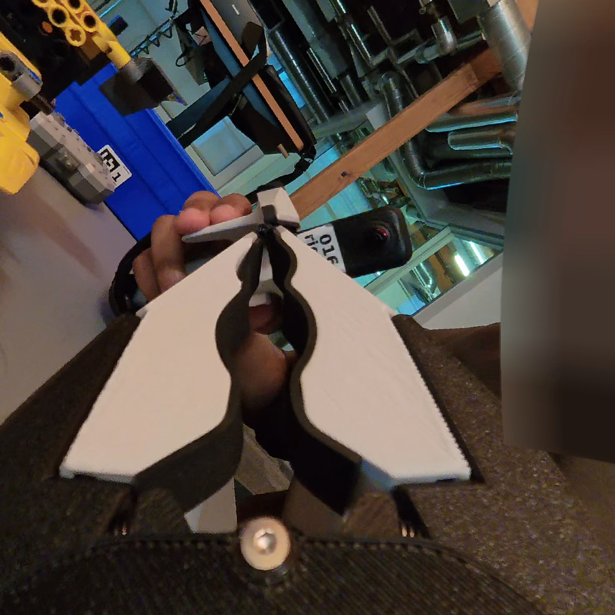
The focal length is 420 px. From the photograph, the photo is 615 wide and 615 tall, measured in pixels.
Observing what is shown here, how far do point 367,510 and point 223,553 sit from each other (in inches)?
0.81

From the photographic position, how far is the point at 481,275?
3.31 metres

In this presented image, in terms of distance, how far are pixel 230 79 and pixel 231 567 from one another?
6.122ft

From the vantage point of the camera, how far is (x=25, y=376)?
0.18 m

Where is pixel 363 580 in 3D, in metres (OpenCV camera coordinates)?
(0.006, 0.031, 0.052)

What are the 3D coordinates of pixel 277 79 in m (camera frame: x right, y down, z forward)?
(-0.126, -0.910, 1.590)

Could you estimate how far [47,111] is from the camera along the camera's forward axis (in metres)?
0.15

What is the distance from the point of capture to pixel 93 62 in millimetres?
183

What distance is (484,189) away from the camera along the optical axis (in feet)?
13.81

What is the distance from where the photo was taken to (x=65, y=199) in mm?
350

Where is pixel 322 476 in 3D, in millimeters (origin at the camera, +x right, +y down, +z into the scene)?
(2, 29, 76)

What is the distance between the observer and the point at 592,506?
0.818 feet

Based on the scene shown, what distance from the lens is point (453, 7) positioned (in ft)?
8.19

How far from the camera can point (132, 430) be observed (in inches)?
2.74

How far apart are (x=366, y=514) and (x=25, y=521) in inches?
1.85
